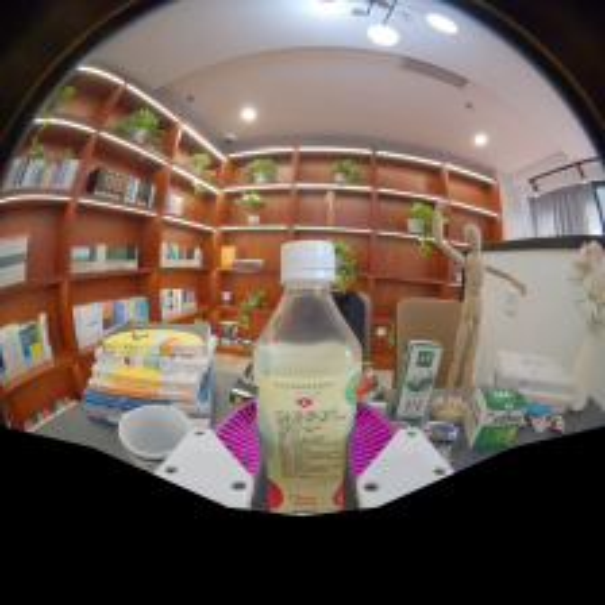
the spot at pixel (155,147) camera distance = 4 feet
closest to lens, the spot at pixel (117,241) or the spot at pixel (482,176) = The spot at pixel (117,241)
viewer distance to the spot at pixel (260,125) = 6 feet
